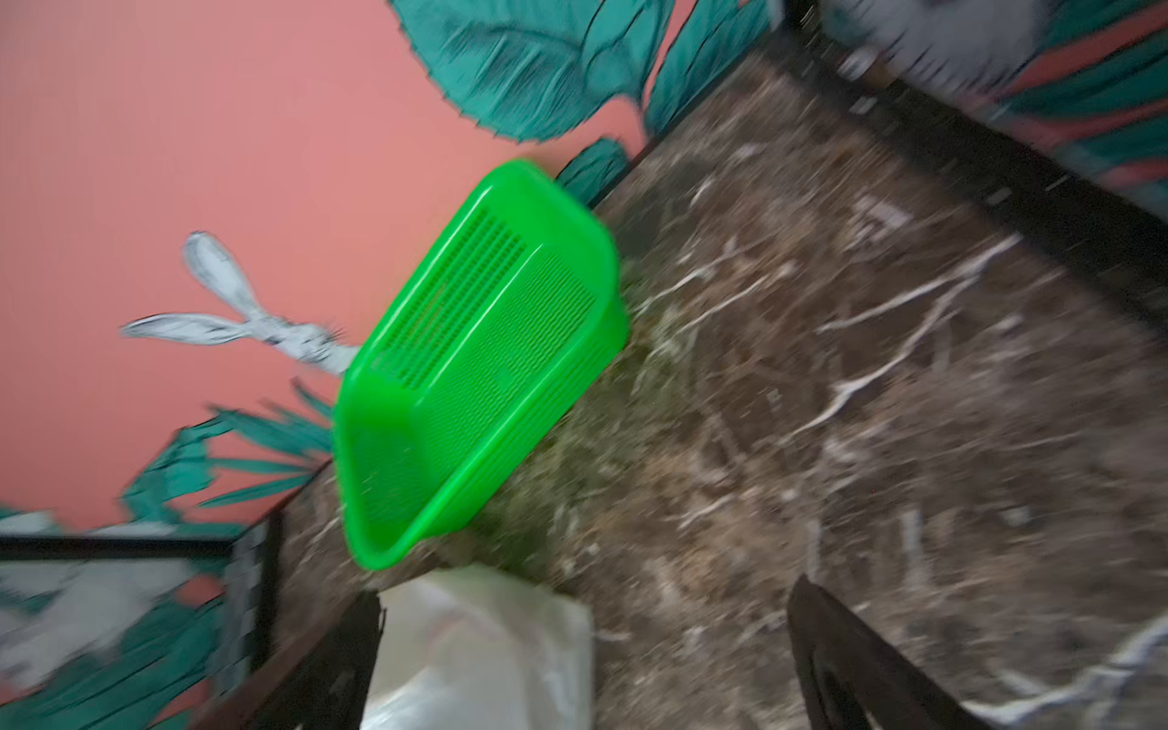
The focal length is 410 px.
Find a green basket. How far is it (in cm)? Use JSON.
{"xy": [500, 330], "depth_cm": 51.6}
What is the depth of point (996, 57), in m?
0.296
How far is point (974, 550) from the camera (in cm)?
22.9
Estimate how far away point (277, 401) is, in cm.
60.6
